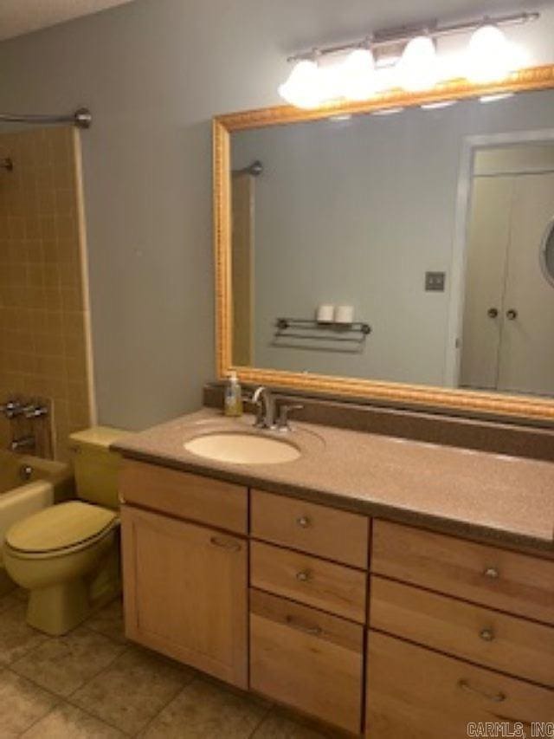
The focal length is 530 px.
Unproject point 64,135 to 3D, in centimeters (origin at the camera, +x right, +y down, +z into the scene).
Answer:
(-88, -96, 220)

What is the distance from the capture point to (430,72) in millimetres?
1464

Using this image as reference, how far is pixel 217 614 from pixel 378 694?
0.49 metres

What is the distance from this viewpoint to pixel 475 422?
5.15ft

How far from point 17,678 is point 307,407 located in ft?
4.27

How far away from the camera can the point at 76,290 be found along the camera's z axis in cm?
231

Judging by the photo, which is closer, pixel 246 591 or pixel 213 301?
pixel 246 591

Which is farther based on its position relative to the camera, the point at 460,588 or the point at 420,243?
the point at 420,243

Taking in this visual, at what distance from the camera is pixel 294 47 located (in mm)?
1693

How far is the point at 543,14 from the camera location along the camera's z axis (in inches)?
54.1

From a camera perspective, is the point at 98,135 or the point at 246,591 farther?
the point at 98,135

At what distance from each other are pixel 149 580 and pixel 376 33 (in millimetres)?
1791

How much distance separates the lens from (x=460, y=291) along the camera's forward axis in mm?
1597

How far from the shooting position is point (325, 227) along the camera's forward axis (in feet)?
5.82

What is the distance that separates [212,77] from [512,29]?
964 millimetres

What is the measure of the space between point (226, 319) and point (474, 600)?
48.6 inches

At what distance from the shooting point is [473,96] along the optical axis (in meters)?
1.48

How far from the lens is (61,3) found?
1976 mm

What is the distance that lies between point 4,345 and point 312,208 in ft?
5.62

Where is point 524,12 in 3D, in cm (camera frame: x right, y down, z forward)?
(64, -93, 138)

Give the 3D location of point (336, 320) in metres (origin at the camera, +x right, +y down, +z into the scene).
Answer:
(0.20, -0.16, 1.80)

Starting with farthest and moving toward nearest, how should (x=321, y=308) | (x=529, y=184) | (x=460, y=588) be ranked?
(x=321, y=308) > (x=529, y=184) > (x=460, y=588)

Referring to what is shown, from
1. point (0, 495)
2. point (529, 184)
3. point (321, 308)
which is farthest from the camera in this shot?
point (0, 495)
